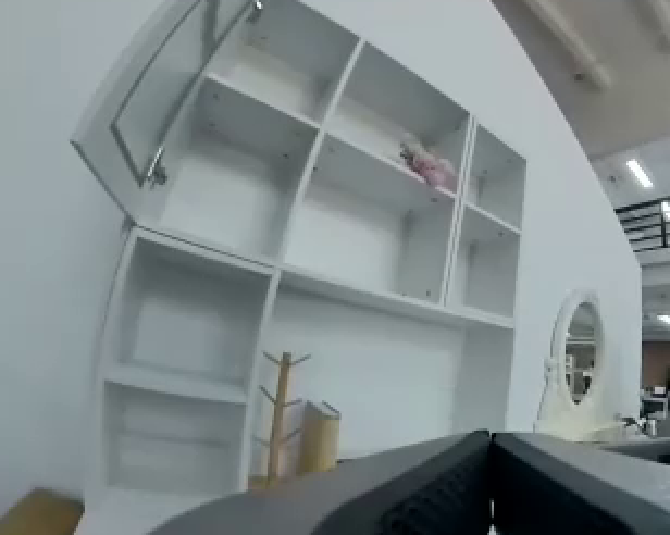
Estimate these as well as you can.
ok so the point at x=473, y=172 and the point at x=386, y=414, which one is further away from the camera in this shot -> the point at x=473, y=172
How far away from the viewer does the point at x=242, y=464 sit? -> 60.3 cm
How much further away from here is the point at x=518, y=198 than the point at x=286, y=129? -> 20.9 cm
Compute the depth of the point at x=568, y=383 in camera coordinates. -> 126.5 cm
Is the gap between the camera and the point at x=447, y=22 smaller than 67 cm? Answer yes or no. -> no
